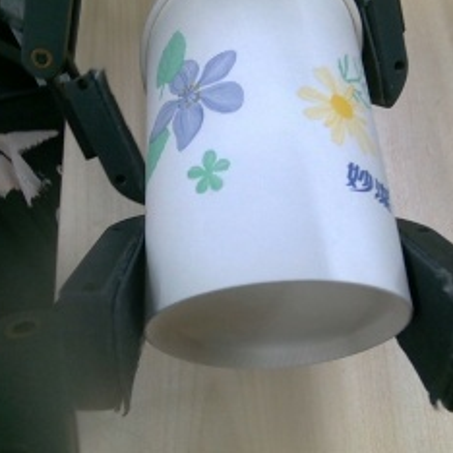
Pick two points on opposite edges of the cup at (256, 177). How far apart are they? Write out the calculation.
True span ≈ 4.2 cm
Endpoints: (148, 178), (385, 176)
Span in pixels = √((385 - 148)² + (178 - 176)²) = 237 px
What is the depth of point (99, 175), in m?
0.200
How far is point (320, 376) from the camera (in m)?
0.162
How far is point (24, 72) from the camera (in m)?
0.444
